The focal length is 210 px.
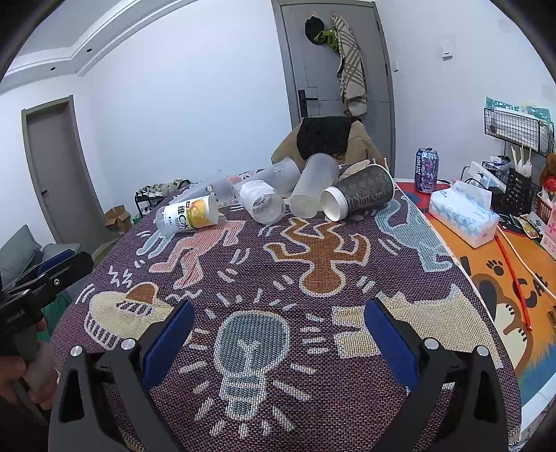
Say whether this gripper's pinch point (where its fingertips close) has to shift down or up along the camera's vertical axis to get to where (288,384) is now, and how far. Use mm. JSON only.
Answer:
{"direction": "down", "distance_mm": 96}

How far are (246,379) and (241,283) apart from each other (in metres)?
0.138

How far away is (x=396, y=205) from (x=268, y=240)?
0.287m

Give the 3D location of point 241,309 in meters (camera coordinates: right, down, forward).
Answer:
(-0.043, 0.085, 0.243)

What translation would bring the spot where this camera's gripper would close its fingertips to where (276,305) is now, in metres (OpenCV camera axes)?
(-0.003, 0.042, 0.113)

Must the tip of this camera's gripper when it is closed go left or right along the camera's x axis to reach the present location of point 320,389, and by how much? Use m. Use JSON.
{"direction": "right", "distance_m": 0.037}

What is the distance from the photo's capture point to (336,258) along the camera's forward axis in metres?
0.300

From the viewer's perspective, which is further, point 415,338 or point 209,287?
point 209,287

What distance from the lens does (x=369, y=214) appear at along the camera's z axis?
15.48 inches

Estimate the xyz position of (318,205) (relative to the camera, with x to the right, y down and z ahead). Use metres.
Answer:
(0.076, -0.061, 0.391)

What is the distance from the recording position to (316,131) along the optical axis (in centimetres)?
97.0

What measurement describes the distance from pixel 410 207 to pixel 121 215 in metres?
2.908

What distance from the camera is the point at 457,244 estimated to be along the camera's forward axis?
279 mm

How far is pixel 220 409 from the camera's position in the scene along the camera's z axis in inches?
5.61

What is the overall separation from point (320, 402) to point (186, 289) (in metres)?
0.231

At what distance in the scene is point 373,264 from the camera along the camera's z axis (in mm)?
275

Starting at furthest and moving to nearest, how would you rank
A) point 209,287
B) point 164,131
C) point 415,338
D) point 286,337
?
point 164,131
point 209,287
point 286,337
point 415,338

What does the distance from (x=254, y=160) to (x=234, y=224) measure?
1.528 meters

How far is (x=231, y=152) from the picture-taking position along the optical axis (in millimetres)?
1776

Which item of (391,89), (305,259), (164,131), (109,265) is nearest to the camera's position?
(305,259)

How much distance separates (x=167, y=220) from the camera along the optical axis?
400mm

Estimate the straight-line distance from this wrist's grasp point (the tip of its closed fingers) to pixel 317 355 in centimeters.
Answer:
10.1

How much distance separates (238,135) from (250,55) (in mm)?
749

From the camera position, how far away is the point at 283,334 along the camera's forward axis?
0.684 ft

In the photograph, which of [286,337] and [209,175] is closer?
[286,337]

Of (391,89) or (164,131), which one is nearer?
(391,89)

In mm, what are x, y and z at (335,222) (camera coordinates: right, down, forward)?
(105, -30, 383)
